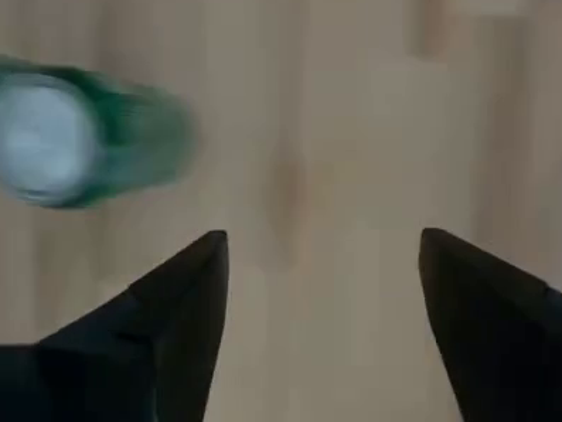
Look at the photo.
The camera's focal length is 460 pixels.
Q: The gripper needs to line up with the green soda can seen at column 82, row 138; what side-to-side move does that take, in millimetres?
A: 89 millimetres to the left
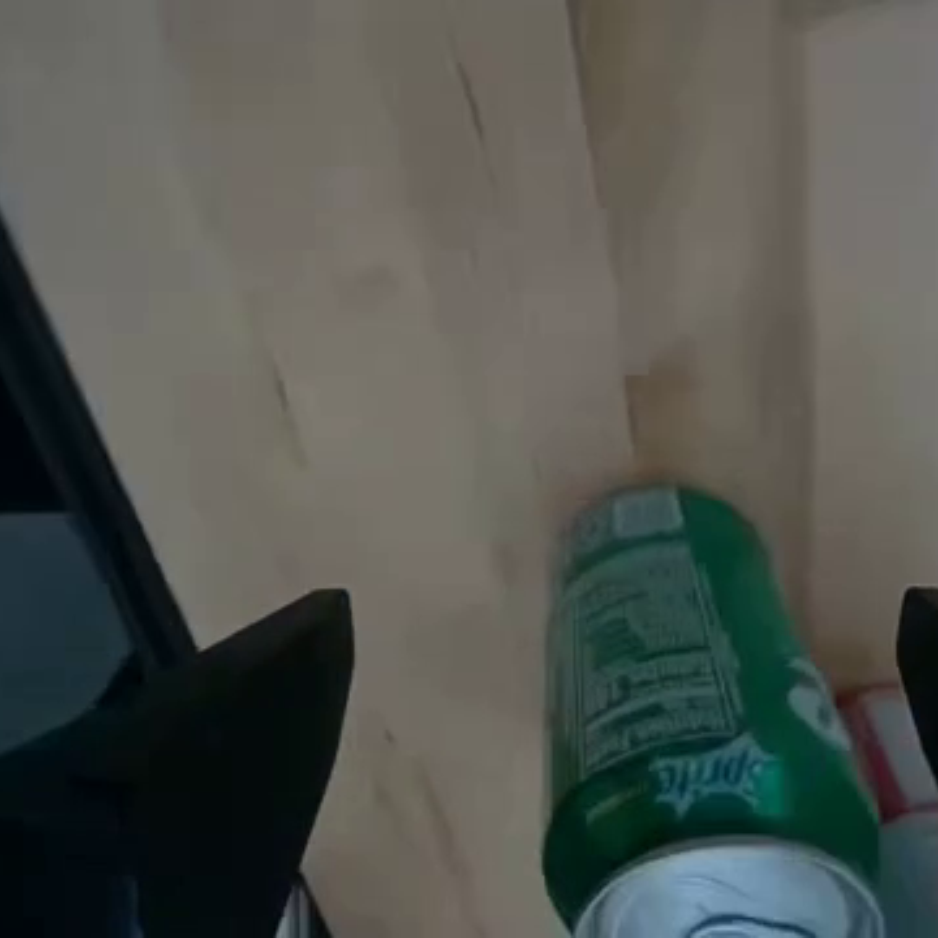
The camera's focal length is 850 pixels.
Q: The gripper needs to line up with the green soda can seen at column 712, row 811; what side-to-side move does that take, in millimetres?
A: 20 millimetres to the right
